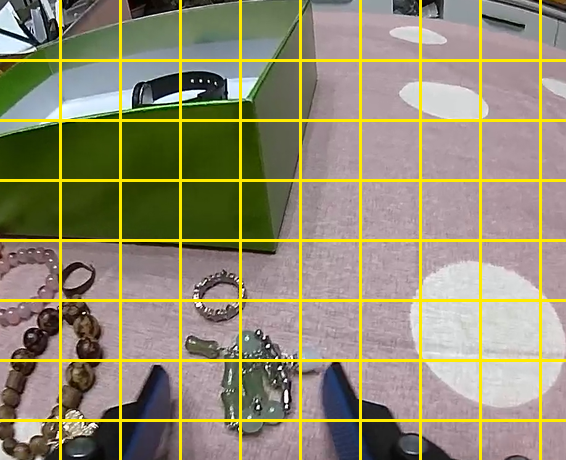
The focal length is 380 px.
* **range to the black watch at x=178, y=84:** 28.4 cm
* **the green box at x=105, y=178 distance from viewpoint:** 15.4 cm
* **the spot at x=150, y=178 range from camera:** 15.0 cm
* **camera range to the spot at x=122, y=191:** 15.8 cm
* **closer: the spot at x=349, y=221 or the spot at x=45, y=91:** the spot at x=349, y=221
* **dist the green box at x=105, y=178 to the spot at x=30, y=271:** 8.3 cm
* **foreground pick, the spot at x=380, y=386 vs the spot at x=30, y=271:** the spot at x=380, y=386
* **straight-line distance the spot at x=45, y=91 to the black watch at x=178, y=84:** 17.0 cm
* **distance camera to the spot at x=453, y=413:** 11.3 cm
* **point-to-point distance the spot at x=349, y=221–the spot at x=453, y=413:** 10.2 cm
